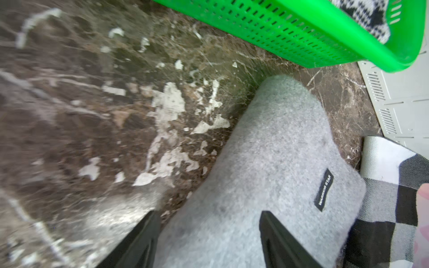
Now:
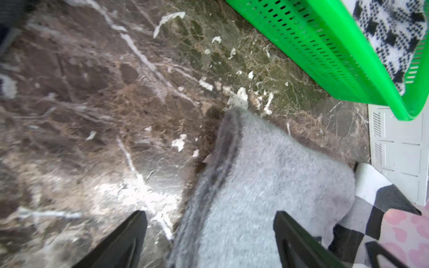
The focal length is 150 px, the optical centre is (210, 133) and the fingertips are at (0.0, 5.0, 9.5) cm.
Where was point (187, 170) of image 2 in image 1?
[112, 201]
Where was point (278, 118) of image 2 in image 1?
[234, 108]
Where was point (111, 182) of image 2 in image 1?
out of view
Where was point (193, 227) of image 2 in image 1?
out of view
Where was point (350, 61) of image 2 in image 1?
[293, 14]
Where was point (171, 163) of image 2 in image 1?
[85, 198]
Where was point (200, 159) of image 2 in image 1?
[129, 183]
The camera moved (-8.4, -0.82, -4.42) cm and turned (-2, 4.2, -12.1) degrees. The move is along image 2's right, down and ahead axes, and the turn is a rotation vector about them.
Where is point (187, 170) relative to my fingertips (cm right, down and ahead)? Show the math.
Same point in image 1: (112, 201)
Lens distortion: small
Corrected for the turn = (112, 201) rotated by (2, -4.2, 12.1) degrees = (85, 174)
Parallax in x = 85 - 187 = -102 px
Pixels from centre = 85 - 210 = -125 px
Depth = (focal length · move right - pixels from centre · move ahead) / parallax = (150 · (-8.4) - (-125) · (-4.42)) / (-102) = (-1260 - 552.5) / (-102) = -1812.5 / (-102) = 17.8 cm
Right of the camera ≈ -2.7 cm
Down from the camera ≈ 4.1 cm
From the fingertips = (right, down, depth) - fingertips = (-2.7, 4.1, 17.8) - (0.0, 5.0, 9.5) = (-2.7, -0.9, 8.3) cm
Would closing now pinch that exact spot? no
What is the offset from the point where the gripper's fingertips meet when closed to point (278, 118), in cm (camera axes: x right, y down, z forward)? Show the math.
Same point in image 1: (234, 108)
Lens distortion: small
Corrected for the turn = (234, 108) rotated by (2, -4.2, 12.1) degrees = (228, 107)
Parallax in x = 228 - 278 = -50 px
Pixels from centre = 228 - 210 = 18 px
Depth = (focal length · move right - pixels from centre · move ahead) / parallax = (150 · (-8.4) - 18 · (-4.42)) / (-50) = (-1260 - (-79.56)) / (-50) = -1180.44 / (-50) = 23.6 cm
Right of the camera ≈ 10.8 cm
Down from the camera ≈ -2.2 cm
From the fingertips = (right, down, depth) - fingertips = (10.8, -2.2, 23.6) - (0.0, 5.0, 9.5) = (10.8, -7.2, 14.1) cm
Would closing now pinch that exact spot? no
